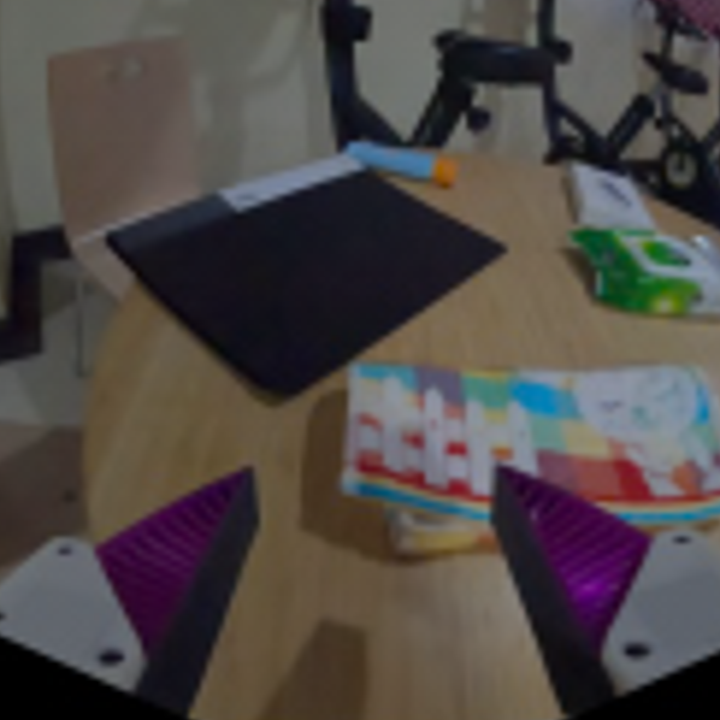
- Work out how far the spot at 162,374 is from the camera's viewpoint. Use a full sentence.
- The photo places the spot at 162,374 at a depth of 0.33 m.
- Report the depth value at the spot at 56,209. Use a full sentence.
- The photo places the spot at 56,209 at a depth of 1.62 m.
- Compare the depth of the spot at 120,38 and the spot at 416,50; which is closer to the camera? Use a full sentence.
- Of the spot at 120,38 and the spot at 416,50, nearest the camera position is the spot at 120,38.
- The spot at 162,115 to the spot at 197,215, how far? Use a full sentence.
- From the spot at 162,115 to the spot at 197,215 it is 0.83 m.
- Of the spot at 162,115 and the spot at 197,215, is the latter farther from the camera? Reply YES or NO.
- NO
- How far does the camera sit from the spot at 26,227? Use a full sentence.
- The spot at 26,227 is at a depth of 1.59 m.
